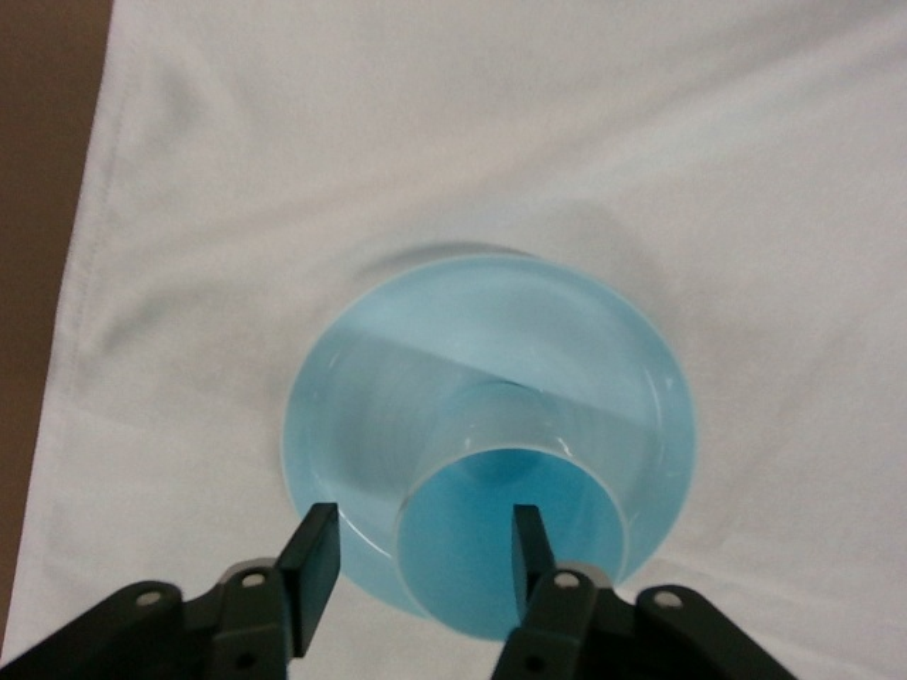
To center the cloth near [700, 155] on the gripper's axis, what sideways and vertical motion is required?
11.0 cm right, 13.5 cm up
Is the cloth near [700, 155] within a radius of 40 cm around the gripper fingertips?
yes
